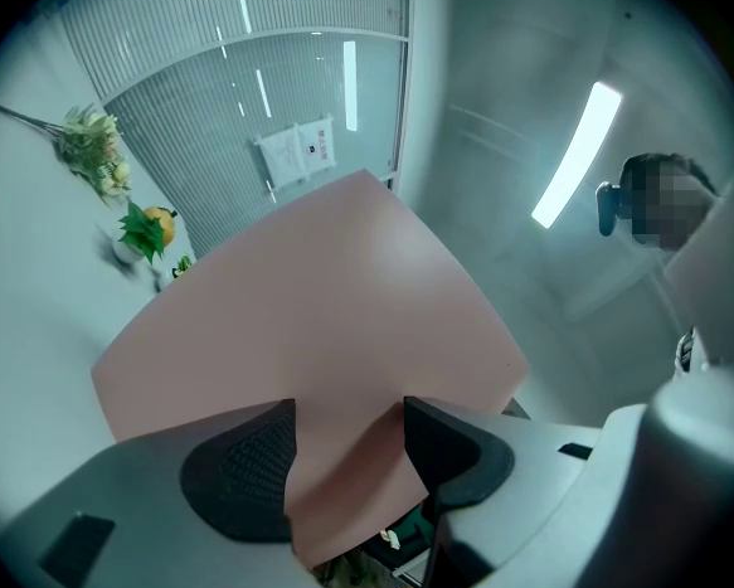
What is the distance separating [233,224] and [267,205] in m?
0.248

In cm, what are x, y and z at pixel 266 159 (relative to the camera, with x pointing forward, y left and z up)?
(86.1, 54.3, 76.5)

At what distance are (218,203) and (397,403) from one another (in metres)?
1.270

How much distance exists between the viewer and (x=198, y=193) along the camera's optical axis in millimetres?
721

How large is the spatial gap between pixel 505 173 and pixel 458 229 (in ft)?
3.326

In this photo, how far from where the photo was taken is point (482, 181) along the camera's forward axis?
73.76 inches

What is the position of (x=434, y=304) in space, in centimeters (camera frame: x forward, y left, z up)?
(11.1, -4.1, -0.6)

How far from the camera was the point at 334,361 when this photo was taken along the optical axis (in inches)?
3.72

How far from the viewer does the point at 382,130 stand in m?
1.224

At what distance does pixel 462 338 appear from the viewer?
0.107 metres

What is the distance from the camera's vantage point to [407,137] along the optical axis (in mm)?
1418

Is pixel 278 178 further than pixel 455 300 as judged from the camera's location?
Yes

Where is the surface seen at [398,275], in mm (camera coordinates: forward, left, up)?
(112, -19, 11)

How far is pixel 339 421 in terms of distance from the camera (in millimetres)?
85

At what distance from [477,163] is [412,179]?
78.3 cm

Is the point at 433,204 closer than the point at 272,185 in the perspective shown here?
No

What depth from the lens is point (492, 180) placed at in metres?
1.784

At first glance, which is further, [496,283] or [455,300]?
[496,283]

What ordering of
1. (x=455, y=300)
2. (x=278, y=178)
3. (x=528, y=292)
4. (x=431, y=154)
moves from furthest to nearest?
(x=528, y=292) → (x=431, y=154) → (x=278, y=178) → (x=455, y=300)

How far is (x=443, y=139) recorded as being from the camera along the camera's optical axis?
5.545 feet

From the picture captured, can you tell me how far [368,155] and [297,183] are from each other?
616 millimetres

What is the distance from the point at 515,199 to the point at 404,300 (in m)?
2.544

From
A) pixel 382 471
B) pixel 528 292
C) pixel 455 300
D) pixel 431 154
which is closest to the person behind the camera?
pixel 382 471
